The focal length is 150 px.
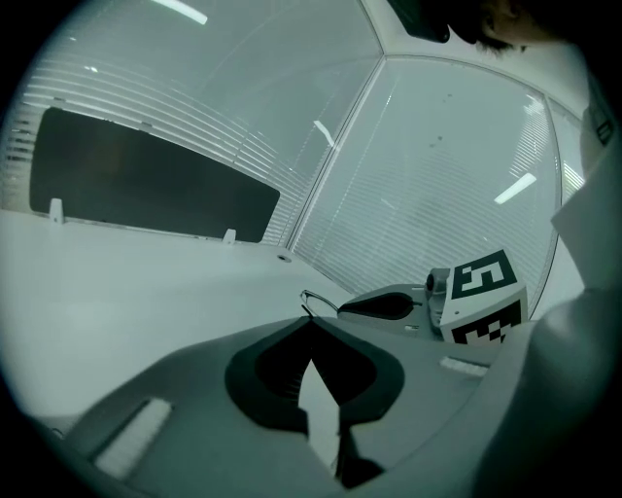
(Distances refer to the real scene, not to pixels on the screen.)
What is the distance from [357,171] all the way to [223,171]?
572mm

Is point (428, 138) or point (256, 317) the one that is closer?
point (256, 317)

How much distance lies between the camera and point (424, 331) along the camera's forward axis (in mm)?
102

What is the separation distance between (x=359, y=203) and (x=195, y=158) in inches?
24.38

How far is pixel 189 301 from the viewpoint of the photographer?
0.211 m

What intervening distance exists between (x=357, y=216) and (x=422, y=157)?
1.310 ft

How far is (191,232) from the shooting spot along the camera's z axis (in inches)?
14.55

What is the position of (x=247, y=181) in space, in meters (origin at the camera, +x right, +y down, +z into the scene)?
(-0.210, -0.213, 0.430)

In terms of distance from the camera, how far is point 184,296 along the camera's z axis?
0.213m

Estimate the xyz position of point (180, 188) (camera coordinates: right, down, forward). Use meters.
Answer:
(-0.345, -0.155, 0.293)

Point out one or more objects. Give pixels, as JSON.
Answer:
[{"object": "low dark divider screen", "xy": [146, 184]}, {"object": "long white tabletop", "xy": [117, 292]}, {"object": "round cable grommet", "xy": [284, 257]}]

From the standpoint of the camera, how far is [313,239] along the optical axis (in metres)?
0.744

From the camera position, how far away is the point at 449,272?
0.384 feet

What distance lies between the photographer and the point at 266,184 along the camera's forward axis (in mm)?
527

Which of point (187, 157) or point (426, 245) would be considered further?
point (426, 245)

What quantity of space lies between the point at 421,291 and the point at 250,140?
1.910ft

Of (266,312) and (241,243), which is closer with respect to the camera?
(266,312)

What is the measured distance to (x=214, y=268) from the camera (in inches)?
12.95
